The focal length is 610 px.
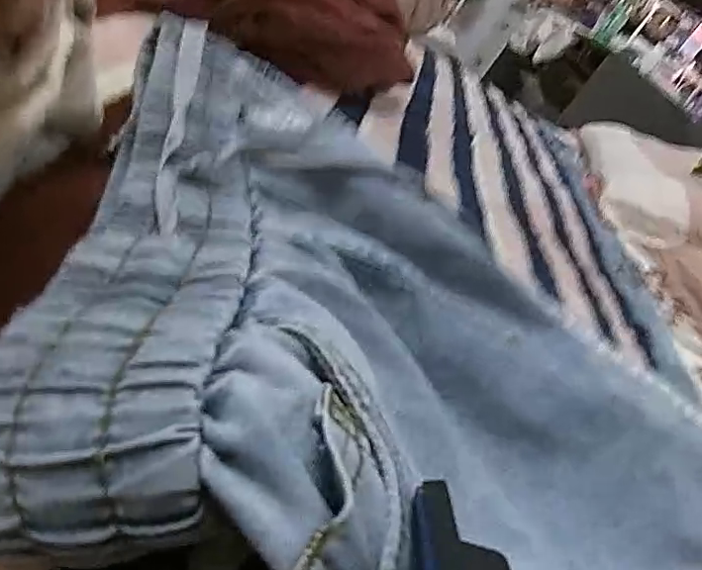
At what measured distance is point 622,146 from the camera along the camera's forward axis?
1.160 meters

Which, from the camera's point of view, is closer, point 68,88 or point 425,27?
point 68,88

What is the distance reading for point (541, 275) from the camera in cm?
50.3

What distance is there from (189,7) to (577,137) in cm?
117.6

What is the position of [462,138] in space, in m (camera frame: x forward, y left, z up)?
(0.765, -0.143, 0.192)

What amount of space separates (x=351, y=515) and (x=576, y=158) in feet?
4.127

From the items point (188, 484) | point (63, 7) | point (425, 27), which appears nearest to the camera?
point (188, 484)

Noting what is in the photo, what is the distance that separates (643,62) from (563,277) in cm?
128.4

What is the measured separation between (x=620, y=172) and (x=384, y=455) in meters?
1.003

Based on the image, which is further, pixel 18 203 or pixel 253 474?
pixel 18 203

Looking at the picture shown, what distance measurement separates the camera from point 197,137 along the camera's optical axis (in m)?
0.248

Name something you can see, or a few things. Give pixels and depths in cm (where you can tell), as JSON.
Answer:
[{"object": "striped cover", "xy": [505, 169]}, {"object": "dark red garment", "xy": [298, 21], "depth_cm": 51.1}]

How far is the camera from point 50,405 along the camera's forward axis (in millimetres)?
109

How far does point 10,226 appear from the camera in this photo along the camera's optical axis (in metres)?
0.192

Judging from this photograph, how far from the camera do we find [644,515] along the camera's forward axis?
0.215 m

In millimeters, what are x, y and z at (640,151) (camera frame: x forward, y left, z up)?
(1145, -596, 288)

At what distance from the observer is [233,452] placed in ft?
0.327

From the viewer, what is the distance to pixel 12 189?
0.679ft
